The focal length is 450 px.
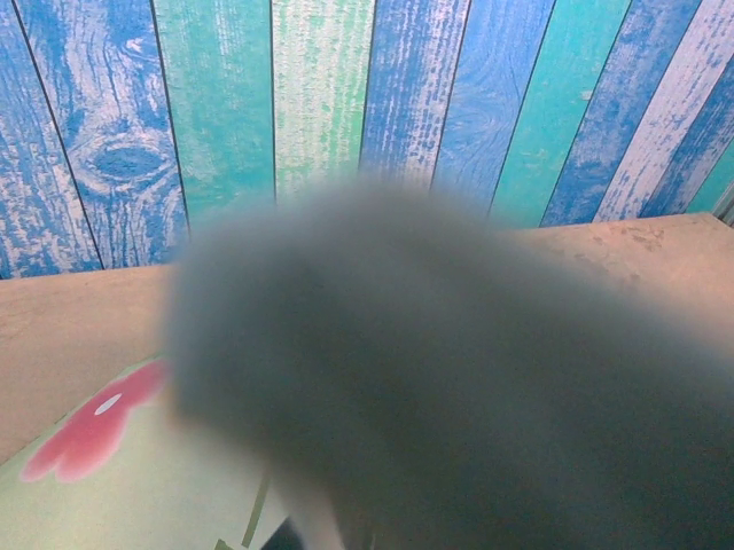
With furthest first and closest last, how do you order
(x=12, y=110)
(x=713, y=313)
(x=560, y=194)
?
(x=560, y=194)
(x=713, y=313)
(x=12, y=110)

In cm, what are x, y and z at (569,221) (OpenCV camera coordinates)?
(29.9, -8.0, 66.5)

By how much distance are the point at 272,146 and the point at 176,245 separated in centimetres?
15.8

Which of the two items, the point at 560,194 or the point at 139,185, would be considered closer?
the point at 139,185

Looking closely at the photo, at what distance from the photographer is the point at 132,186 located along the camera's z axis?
1.461 feet

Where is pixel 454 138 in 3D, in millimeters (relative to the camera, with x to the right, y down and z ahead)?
(99, -160, 520)

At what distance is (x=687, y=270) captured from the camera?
1.939 feet

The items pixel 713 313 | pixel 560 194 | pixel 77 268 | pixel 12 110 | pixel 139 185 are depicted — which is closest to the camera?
pixel 12 110

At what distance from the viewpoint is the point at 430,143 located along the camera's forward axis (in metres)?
0.515

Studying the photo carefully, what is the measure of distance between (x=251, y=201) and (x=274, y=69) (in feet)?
0.463

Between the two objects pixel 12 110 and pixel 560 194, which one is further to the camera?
pixel 560 194

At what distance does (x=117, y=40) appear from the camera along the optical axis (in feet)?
1.202

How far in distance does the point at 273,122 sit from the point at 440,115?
18.4cm

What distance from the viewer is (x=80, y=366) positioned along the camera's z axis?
38.2 centimetres

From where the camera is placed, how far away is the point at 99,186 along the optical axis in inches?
17.14

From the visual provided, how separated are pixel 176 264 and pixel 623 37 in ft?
1.843

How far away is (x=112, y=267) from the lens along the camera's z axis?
493mm

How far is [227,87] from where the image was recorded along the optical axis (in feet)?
1.363

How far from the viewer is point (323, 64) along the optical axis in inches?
16.81

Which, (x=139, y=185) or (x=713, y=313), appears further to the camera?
(x=713, y=313)

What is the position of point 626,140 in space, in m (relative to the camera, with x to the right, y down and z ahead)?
(0.347, -0.182, 0.597)

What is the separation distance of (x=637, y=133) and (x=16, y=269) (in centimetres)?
76.3

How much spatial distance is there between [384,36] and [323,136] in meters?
0.114
